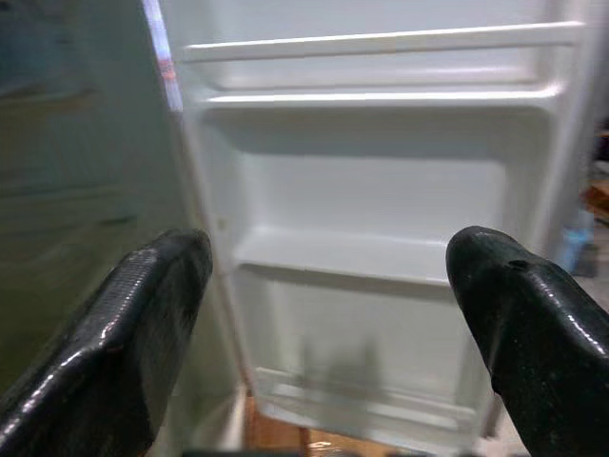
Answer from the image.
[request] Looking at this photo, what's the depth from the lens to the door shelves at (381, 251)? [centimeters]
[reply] 46.8 centimeters
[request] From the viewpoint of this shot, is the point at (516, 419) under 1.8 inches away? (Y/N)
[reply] N
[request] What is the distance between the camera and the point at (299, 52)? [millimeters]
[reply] 350 millimeters
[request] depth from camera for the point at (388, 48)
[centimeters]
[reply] 32.3 centimeters
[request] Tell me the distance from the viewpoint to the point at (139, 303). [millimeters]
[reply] 65 millimeters
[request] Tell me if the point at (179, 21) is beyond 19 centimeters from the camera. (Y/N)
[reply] Y
